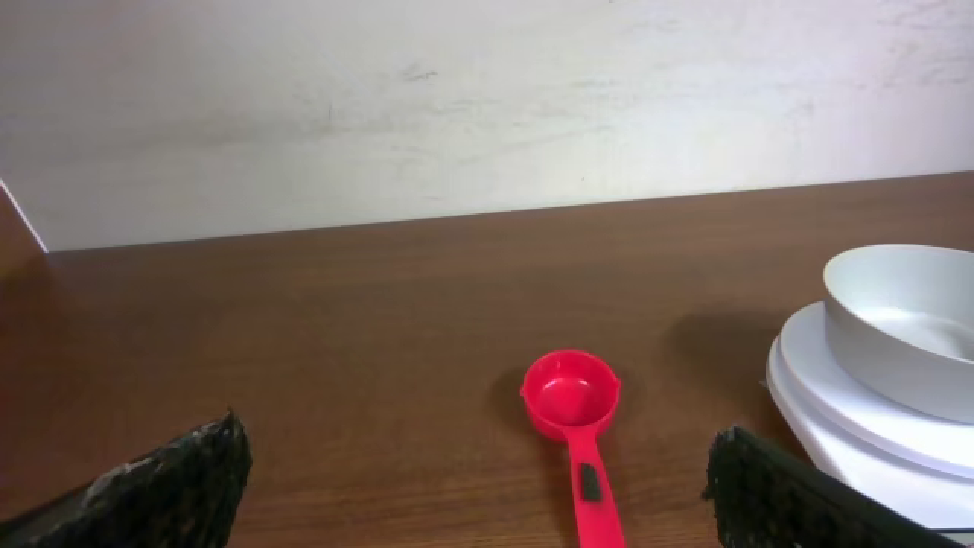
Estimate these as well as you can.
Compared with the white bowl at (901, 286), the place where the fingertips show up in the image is lower.
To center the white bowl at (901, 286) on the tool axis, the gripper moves 263 millimeters right and 71 millimeters down.
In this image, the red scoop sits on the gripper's right.
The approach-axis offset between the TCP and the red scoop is 186 millimeters.
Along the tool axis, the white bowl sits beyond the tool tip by 205 millimeters.
